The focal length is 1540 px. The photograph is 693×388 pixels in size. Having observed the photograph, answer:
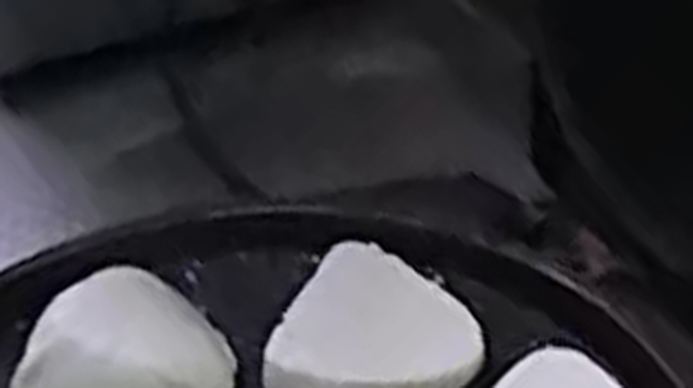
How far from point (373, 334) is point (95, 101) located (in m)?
0.277

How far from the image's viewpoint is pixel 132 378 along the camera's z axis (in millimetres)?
633

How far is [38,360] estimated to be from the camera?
63.1 centimetres

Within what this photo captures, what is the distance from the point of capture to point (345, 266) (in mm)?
663

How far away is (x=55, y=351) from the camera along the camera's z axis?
0.634m

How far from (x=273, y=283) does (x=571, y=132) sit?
0.148 meters

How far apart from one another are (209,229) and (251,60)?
191 mm

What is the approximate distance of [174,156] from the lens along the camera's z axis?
846 millimetres

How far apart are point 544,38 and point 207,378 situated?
0.710 feet

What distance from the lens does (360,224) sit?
67.9 centimetres

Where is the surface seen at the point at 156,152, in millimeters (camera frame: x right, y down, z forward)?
(-101, -22, 842)

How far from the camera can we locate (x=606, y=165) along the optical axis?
0.659 m

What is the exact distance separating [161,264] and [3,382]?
84 mm

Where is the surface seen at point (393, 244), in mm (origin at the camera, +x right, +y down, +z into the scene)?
(21, 22, 676)

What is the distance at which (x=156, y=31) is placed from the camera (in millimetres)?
866

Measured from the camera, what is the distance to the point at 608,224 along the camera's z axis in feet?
2.145

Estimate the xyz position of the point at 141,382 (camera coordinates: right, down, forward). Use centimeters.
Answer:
(-8.2, 7.6, 63.1)
